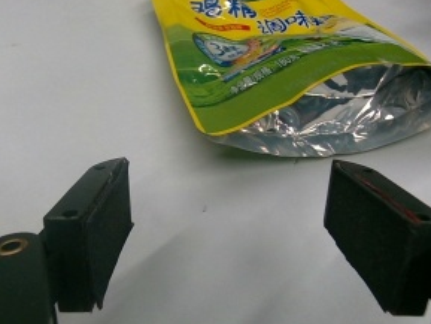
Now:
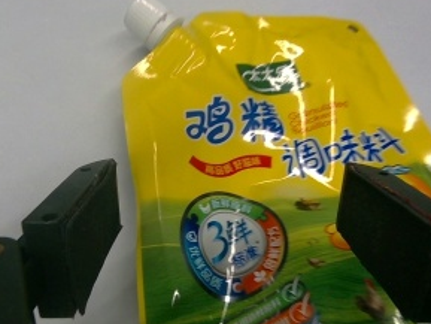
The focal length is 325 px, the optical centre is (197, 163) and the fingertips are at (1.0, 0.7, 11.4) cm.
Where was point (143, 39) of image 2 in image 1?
out of view
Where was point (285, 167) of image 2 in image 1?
[260, 31]
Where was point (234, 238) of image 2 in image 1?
[228, 51]
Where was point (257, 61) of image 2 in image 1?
out of view
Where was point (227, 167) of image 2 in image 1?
[220, 27]
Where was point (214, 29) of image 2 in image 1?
out of view
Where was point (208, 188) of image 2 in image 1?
[209, 31]
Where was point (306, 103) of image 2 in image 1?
[270, 4]
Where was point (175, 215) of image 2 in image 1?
[188, 34]
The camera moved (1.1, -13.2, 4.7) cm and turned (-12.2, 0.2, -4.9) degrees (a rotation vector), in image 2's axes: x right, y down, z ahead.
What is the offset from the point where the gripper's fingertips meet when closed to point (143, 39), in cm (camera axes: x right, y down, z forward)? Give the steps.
Same point in image 1: out of view, so can't triangulate
Estimated depth ≈ 15.8 cm
Right of the camera = (x - centre x) * depth / focal length = (143 - 197) * 15.8 / 325 = -2.6 cm
Down from the camera = (y - centre y) * depth / focal length = (39 - 163) * 15.8 / 325 = -6.0 cm
Offset = (right, down, depth) - fingertips = (-2.6, -6.0, 15.8) - (1.0, 0.7, 11.4) = (-3.6, -6.7, 4.4) cm
Between the fingers? no
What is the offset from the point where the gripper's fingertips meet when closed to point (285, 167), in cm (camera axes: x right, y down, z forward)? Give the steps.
Same point in image 1: (260, 31)
Lens distortion: small
Without the rotation = (260, 31) rotated by (12.2, -0.2, 4.9) degrees = (282, -52)
Shift in y = -52 - 167 = -219 px
Pixels from centre = -52 - 163 = -215 px
Depth = (focal length * move down - pixels from centre * move ahead) / shift = (325 * (-13.2) - (-215) * 4.7) / (-219) = (-4290 - (-1010.5)) / (-219) = -3279.5 / (-219) = 15.0 cm
Right of the camera = (x - centre x) * depth / focal length = (285 - 197) * 15.0 / 325 = 4.1 cm
Down from the camera = (y - centre y) * depth / focal length = (167 - 163) * 15.0 / 325 = 0.2 cm
Offset = (right, down, depth) - fingertips = (4.1, 0.2, 15.0) - (1.0, 0.7, 11.4) = (3.1, -0.5, 3.6) cm
Between the fingers? no
